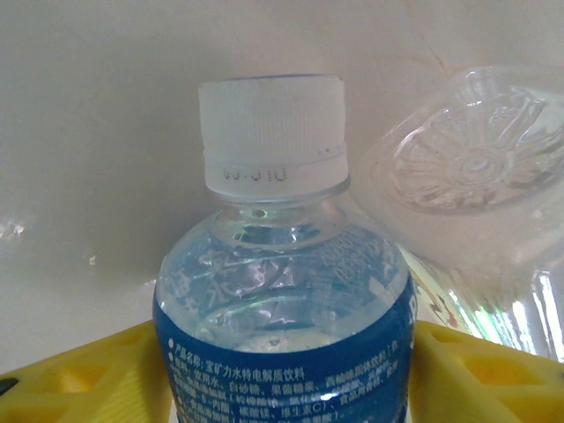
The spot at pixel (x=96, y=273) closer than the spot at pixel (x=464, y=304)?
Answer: Yes
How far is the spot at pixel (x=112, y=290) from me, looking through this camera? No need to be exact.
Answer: 11 centimetres
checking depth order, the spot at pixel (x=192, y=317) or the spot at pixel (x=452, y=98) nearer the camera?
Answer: The spot at pixel (x=192, y=317)
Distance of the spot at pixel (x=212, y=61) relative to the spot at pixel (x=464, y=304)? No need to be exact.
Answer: 13 centimetres
